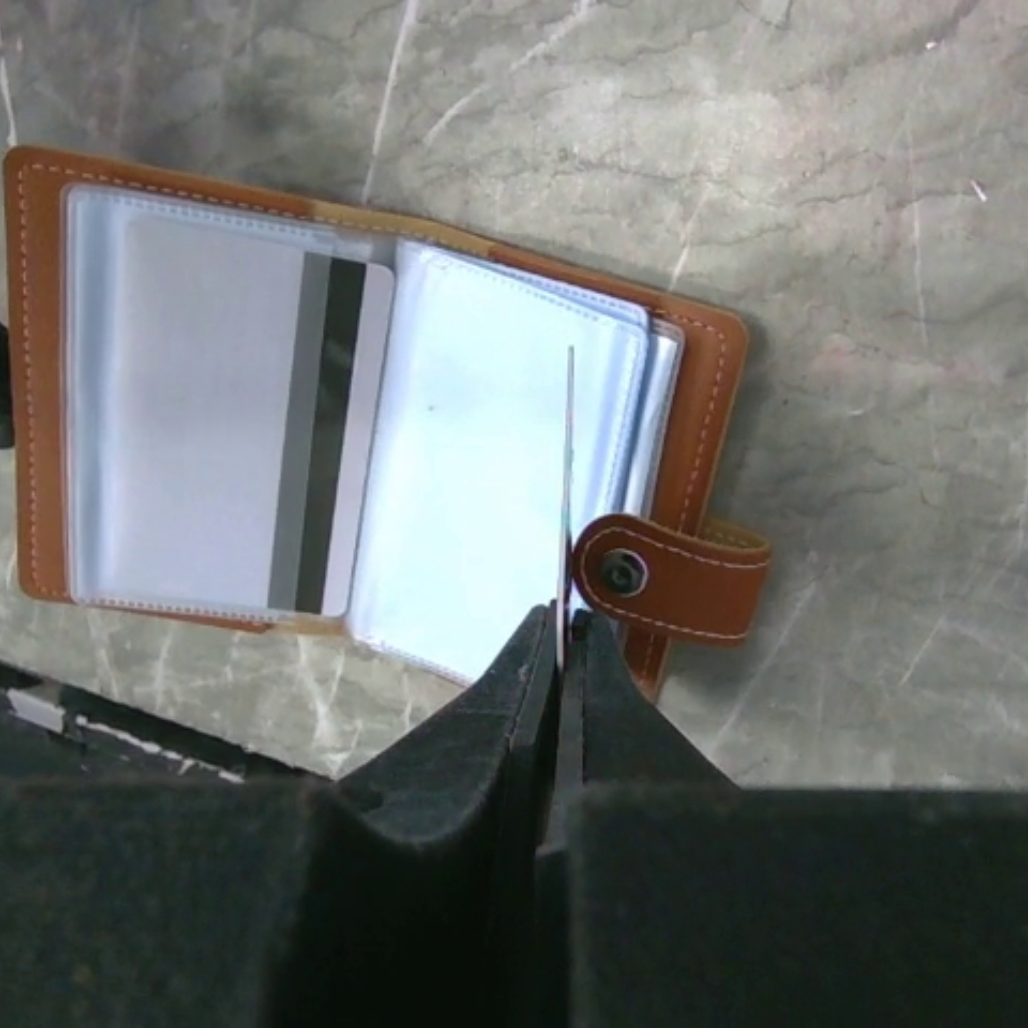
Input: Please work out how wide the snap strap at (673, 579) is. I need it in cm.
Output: 1.9 cm wide.
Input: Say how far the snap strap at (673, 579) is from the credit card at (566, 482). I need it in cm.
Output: Around 3.6 cm, point to point.
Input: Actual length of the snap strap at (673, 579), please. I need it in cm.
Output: around 3.5 cm
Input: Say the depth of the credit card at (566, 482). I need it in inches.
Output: About 7.5 in from the camera.
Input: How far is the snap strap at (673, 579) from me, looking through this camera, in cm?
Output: Around 16.7 cm.
